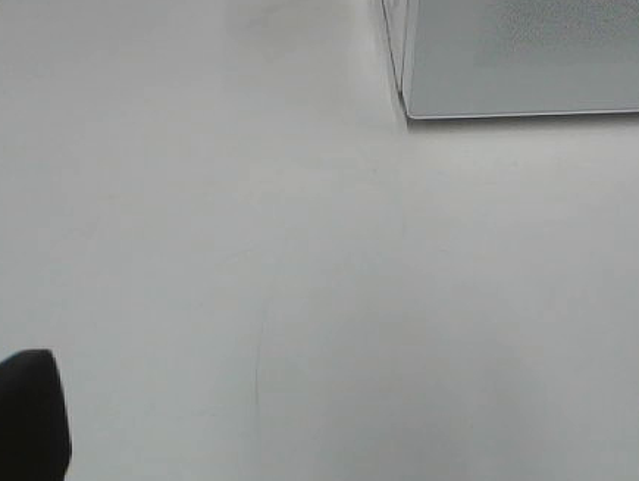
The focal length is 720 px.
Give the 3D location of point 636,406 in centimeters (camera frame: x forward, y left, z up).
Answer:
(39.4, -17.2, -9.0)

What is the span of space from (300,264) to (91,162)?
178 mm

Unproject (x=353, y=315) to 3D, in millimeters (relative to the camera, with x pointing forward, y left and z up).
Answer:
(436, -20, -45)

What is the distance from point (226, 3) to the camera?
655 millimetres

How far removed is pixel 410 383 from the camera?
0.406 metres

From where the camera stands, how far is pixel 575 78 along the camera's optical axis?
50.9cm

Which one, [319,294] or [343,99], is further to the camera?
[343,99]

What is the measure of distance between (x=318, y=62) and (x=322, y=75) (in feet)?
0.056

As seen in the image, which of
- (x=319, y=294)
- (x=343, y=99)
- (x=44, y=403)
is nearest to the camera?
(x=44, y=403)

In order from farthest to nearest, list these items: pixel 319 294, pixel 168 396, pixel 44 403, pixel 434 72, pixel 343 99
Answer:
pixel 343 99 > pixel 434 72 > pixel 319 294 > pixel 168 396 > pixel 44 403

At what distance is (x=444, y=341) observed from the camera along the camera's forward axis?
42.2 centimetres

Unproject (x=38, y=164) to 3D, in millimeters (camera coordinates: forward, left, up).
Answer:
(527, 200, 55)

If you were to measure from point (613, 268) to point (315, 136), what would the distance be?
0.228 metres

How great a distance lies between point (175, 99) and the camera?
1.868 ft

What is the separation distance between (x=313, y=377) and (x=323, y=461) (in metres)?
0.048

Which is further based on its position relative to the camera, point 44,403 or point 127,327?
point 127,327

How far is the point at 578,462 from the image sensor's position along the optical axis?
0.375 metres

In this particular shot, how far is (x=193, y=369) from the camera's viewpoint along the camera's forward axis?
416 millimetres

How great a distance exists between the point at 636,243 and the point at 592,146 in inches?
3.63

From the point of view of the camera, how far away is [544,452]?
379 mm

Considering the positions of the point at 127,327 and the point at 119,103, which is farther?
the point at 119,103

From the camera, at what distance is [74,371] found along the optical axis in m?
0.418

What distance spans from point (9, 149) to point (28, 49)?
12.5 cm
